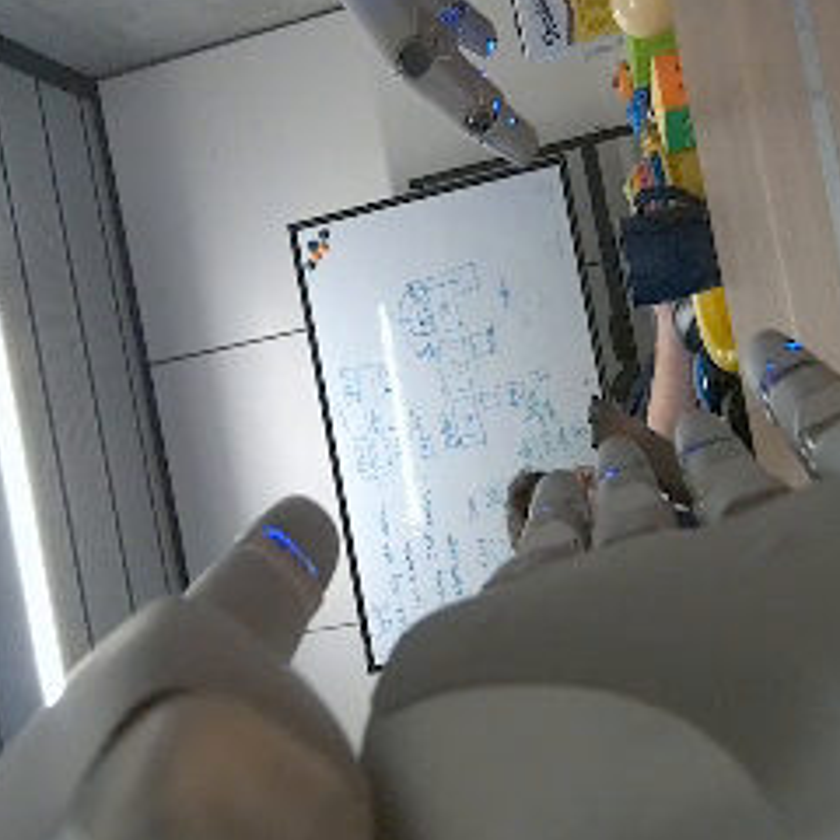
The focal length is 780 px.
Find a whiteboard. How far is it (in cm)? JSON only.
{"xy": [446, 313], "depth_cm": 206.3}
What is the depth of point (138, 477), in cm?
228.8
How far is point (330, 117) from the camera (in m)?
2.34
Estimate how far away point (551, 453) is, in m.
2.01
